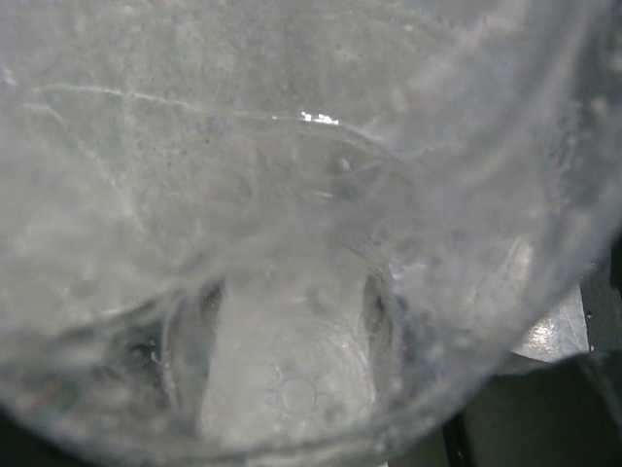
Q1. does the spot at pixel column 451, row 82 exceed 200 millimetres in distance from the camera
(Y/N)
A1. Y

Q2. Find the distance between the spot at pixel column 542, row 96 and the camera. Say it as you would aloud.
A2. Two hundred thirty-four millimetres

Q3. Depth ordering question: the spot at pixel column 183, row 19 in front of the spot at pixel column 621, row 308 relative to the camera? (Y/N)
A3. N

